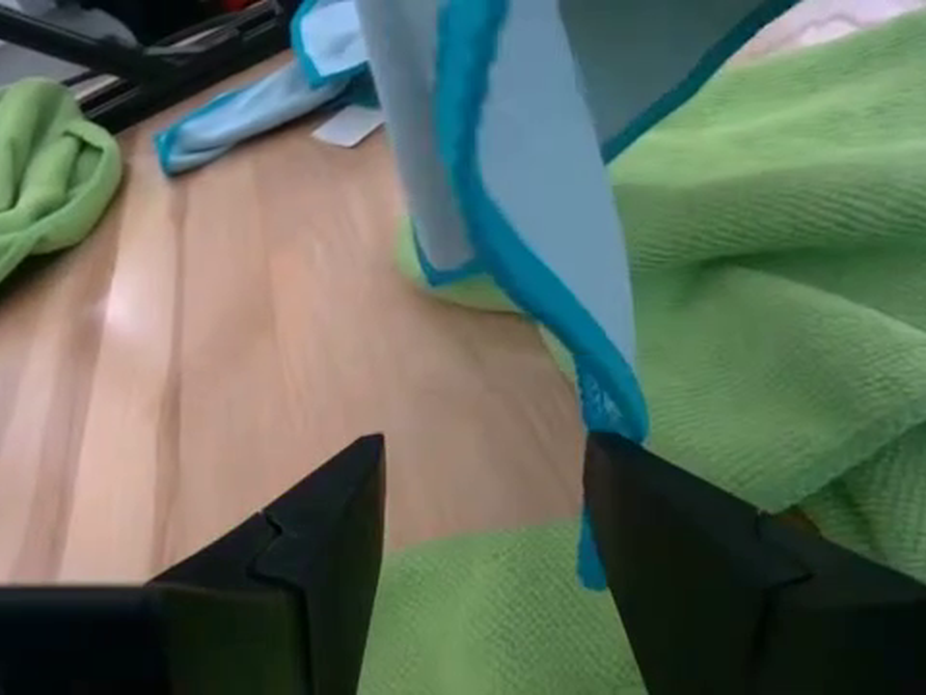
Question: Which edge of the photo, left or right, is the cloth at (20, 209) farther from?
Answer: Right

Question: After exchanging the two side halves of this picture, would the right half contain the cloth at (20, 209)?
Answer: Yes

